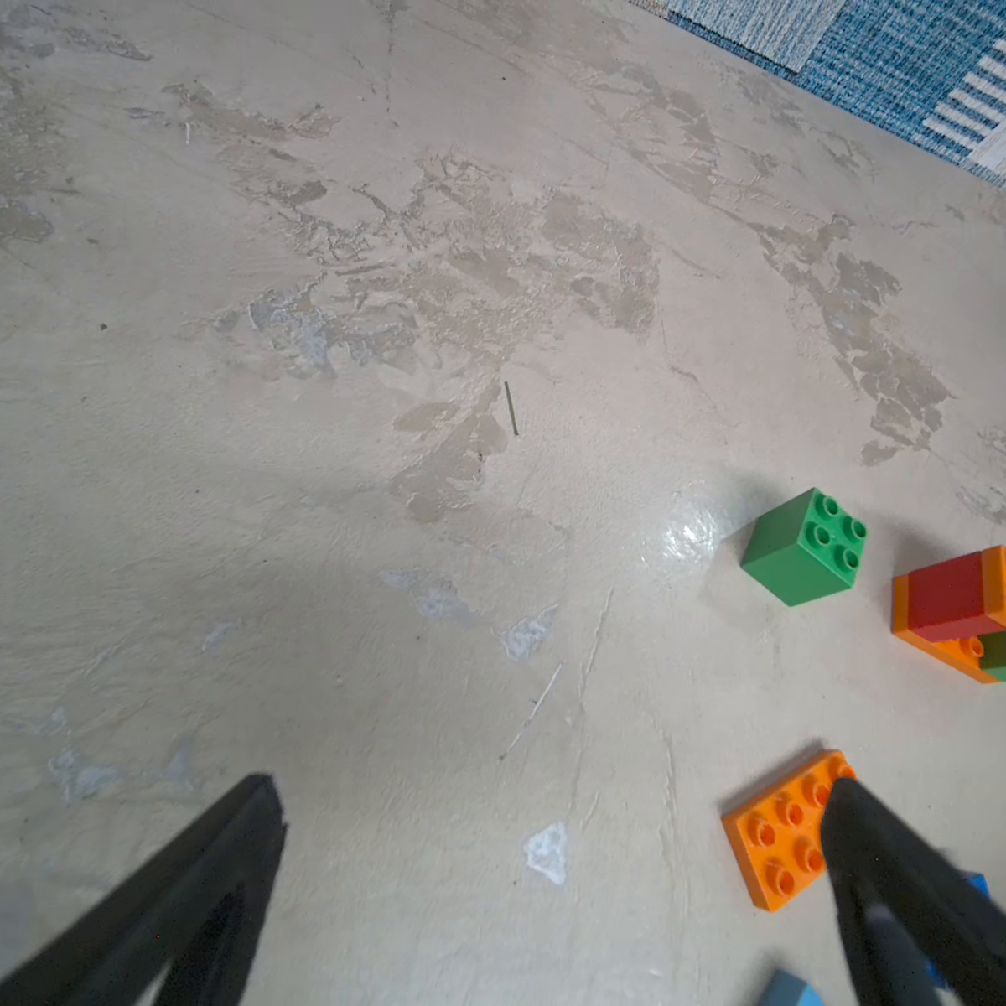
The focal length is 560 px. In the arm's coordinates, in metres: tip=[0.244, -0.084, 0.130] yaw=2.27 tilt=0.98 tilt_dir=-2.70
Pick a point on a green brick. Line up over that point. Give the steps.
Green brick: at (803, 553)
Going straight down, the gripper lands at: (437, 799)
Error right in the picture ≈ 0.142 m
Error up in the picture ≈ 0.087 m
Picture right, in the arm's axes = (cos(yaw), sin(yaw)) = (cos(2.27), sin(2.27)) = (-0.644, 0.765)
Picture up, in the arm's axes = (-sin(yaw), cos(yaw)) = (-0.765, -0.644)
Move = error right × picture right + error up × picture up = 0.142 × (-0.644, 0.765) + 0.087 × (-0.765, -0.644) = (-0.158, 0.053) m
New position = tip + move = (0.244, -0.084) + (-0.158, 0.053) = (0.086, -0.031) m
Distance to move = √((-0.158)² + 0.053²) = 0.167 m
Lined up before moving (within 0.02 m)? 0.167 ≥ 0.02, so no
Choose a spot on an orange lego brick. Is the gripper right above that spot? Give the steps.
Orange lego brick: at (770, 829)
Going straight down, the gripper lands at: (437, 799)
Error right in the picture ≈ 0.124 m
Error up in the picture ≈ -0.011 m
Picture right, in the arm's axes = (cos(yaw), sin(yaw)) = (cos(2.27), sin(2.27)) = (-0.644, 0.765)
Picture up, in the arm's axes = (-sin(yaw), cos(yaw)) = (-0.765, -0.644)
Move = error right × picture right + error up × picture up = 0.124 × (-0.644, 0.765) + (-0.011) × (-0.765, -0.644) = (-0.071, 0.102) m
New position = tip + move = (0.244, -0.084) + (-0.071, 0.102) = (0.173, 0.018) m
Distance to move = √((-0.071)² + 0.102²) = 0.124 m
Lined up (within 0.02 m)? 0.124 ≥ 0.02, so no
